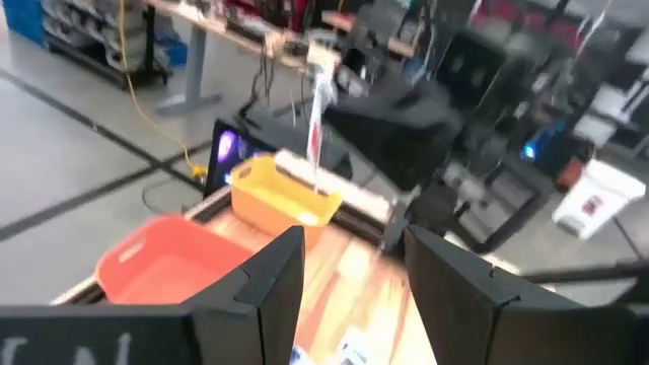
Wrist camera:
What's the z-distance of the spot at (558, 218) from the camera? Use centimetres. 312.8 centimetres
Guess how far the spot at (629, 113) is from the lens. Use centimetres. 313.5 centimetres
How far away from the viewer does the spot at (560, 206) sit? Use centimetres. 311.8 centimetres
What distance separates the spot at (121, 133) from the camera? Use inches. 85.5 inches
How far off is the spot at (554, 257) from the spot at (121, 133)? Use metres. 3.347 metres
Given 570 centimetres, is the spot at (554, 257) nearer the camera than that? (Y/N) Y
